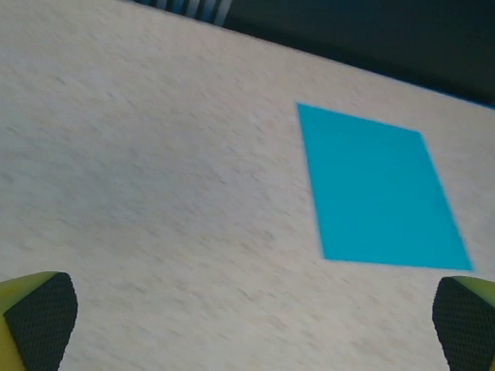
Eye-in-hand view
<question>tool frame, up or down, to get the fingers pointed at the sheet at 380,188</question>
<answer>Move down.</answer>
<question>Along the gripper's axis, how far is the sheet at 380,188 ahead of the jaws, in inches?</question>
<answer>Estimated 11.4 inches.</answer>
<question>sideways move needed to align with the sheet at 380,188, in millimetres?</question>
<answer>Maybe 139 millimetres right.</answer>
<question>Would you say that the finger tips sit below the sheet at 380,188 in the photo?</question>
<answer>Yes.</answer>
